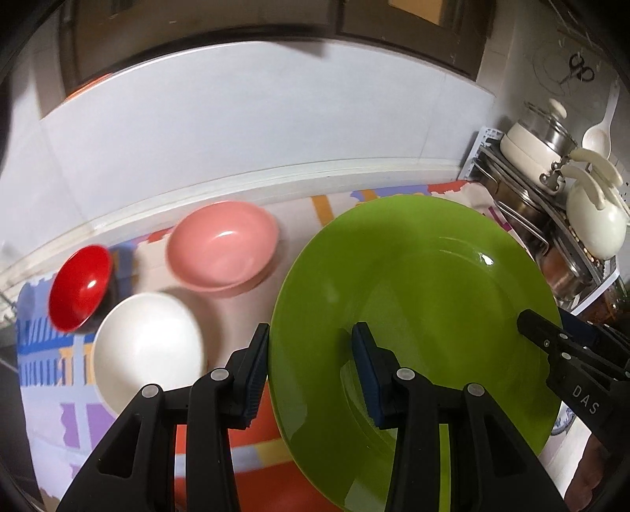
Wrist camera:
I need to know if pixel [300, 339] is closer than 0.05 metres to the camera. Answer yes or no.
no

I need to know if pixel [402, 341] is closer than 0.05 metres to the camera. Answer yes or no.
no

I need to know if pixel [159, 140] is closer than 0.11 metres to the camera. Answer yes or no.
no

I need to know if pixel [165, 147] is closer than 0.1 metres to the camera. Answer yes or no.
no

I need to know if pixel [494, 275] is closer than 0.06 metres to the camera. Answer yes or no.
no

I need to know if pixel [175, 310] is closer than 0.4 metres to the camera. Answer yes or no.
yes

